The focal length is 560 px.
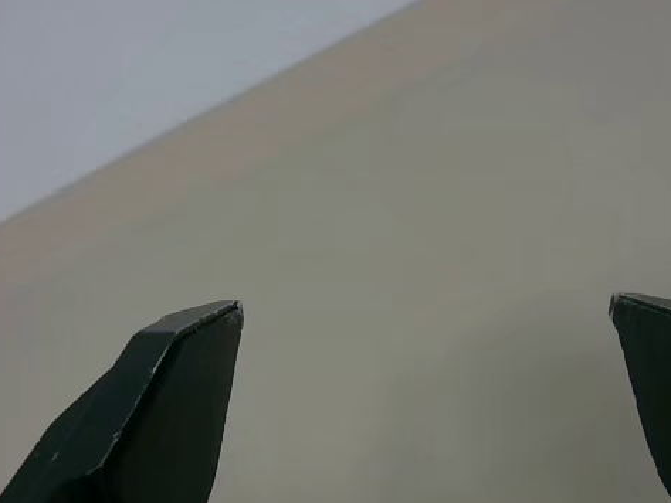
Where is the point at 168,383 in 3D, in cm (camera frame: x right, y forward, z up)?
(-2.1, 7.0, -1.7)

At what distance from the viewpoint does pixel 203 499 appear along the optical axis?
81 millimetres

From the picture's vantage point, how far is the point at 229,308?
3.94 inches

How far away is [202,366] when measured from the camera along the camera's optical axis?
82 millimetres

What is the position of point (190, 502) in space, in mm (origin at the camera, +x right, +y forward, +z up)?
(-19, 76, -34)

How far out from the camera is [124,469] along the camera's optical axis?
6.1 cm

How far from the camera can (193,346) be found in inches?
3.12

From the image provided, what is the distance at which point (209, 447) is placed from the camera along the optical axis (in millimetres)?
84

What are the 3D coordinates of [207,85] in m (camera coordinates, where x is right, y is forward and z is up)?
(-0.138, 0.617, 0.181)

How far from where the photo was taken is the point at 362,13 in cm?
60.7

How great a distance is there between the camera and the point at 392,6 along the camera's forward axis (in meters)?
0.609

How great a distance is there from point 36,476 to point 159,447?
14 mm

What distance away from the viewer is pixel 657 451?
0.085 meters
